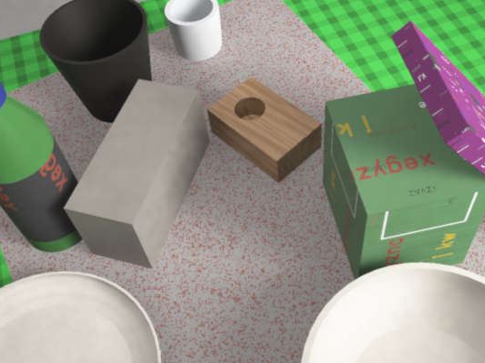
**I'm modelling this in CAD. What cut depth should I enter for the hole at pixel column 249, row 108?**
Approx. 21 millimetres.

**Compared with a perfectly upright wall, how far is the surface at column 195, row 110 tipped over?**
Approx. 0°.

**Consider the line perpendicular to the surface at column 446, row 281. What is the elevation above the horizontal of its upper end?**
Approx. 13°.

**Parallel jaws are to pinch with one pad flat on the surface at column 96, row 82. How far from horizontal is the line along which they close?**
Approx. 9°.

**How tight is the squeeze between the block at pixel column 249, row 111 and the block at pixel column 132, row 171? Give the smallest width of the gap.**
Approx. 8 millimetres.

